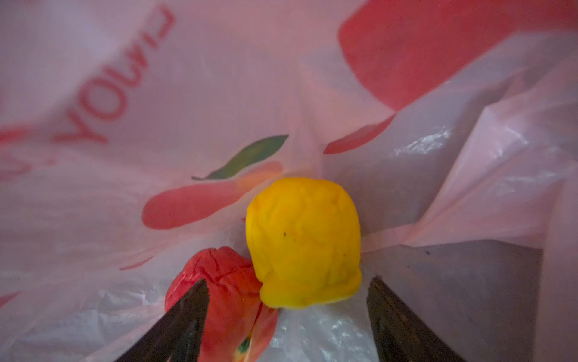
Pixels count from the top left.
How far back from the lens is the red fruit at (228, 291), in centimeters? 11.2 cm
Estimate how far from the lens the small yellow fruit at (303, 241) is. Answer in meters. 0.098 m
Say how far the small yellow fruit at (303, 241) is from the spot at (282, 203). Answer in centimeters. 2.0 cm
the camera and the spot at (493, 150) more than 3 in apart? yes
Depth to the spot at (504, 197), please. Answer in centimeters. 10.6 cm
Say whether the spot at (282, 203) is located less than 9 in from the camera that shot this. yes
